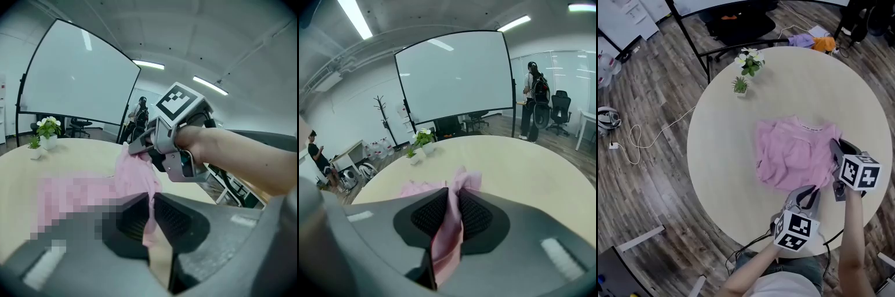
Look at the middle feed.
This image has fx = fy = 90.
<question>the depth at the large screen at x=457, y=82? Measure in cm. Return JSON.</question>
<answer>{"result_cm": 73}</answer>
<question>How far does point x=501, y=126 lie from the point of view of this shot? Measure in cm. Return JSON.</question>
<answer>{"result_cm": 247}</answer>
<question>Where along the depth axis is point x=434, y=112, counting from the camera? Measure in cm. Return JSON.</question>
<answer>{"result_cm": 92}</answer>
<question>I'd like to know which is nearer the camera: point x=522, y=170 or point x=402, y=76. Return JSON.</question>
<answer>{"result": "point x=522, y=170"}</answer>
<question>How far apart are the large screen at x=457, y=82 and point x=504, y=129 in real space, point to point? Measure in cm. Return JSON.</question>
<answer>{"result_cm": 216}</answer>
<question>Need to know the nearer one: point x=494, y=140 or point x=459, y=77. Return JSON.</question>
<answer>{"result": "point x=494, y=140"}</answer>
